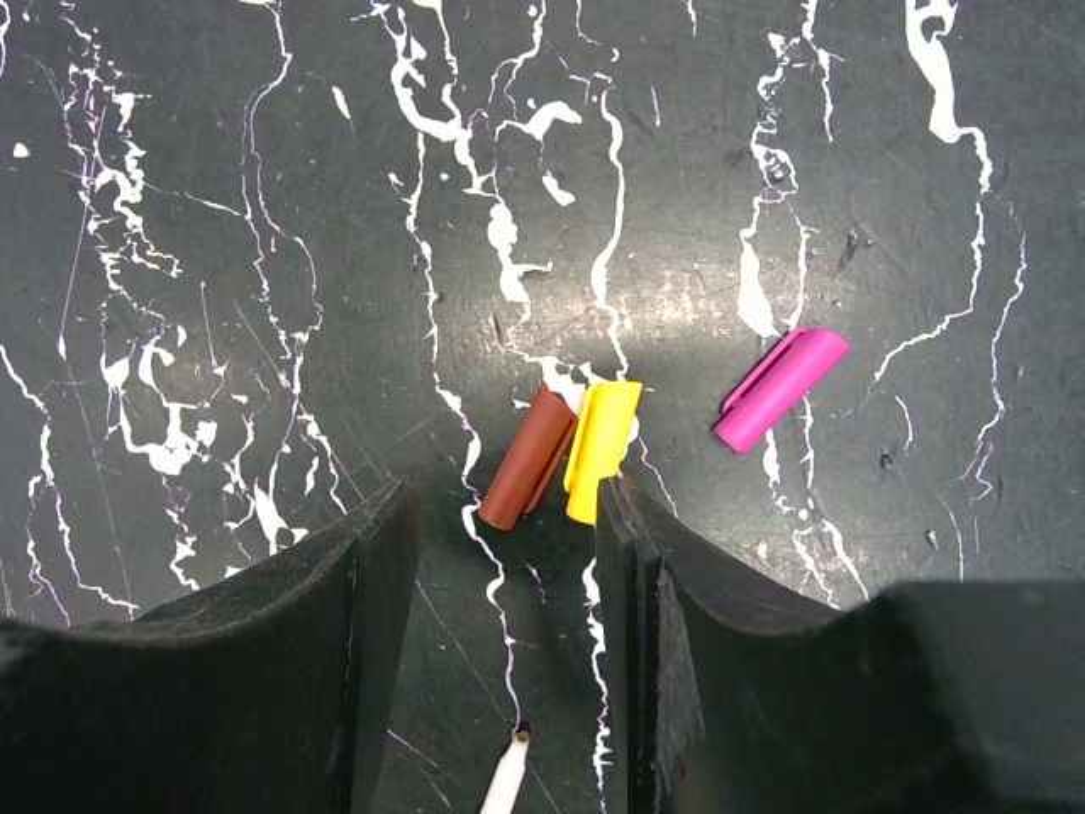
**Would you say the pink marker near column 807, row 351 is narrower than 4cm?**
Yes.

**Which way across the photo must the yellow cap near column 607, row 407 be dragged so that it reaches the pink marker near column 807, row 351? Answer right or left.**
Right.

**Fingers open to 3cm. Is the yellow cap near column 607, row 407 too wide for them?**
No.

